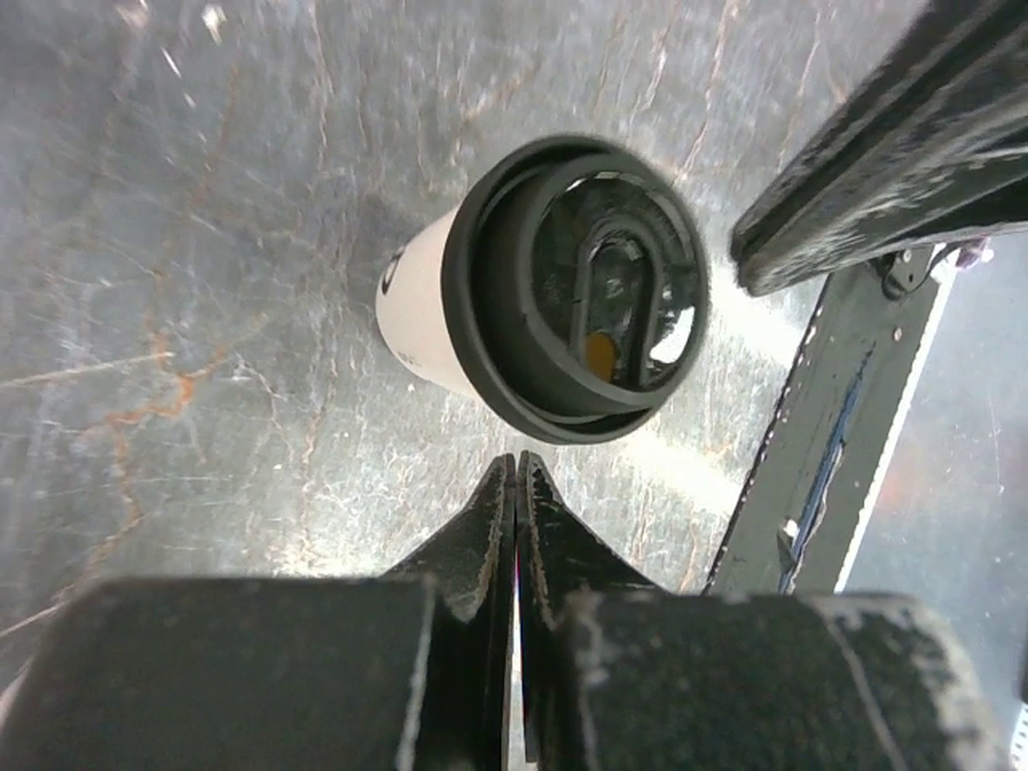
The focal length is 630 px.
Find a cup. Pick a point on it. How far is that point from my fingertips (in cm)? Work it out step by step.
Where the fingertips would meet: at (516, 466), depth ≈ 14.9 cm
Cup: at (551, 301), depth ≈ 16.0 cm
Forward = object depth - fingertip depth = 16.0 - 14.9 = 1.1 cm
Right of the fingertips ≈ 0.9 cm
Down from the fingertips ≈ -4.1 cm
Distance = √(forward² + right² + down²) = √(1.1² + 0.9² + (-4.1)²) = 4.3 cm
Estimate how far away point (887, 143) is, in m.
0.095
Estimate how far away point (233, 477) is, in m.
0.240
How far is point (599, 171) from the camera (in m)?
0.167
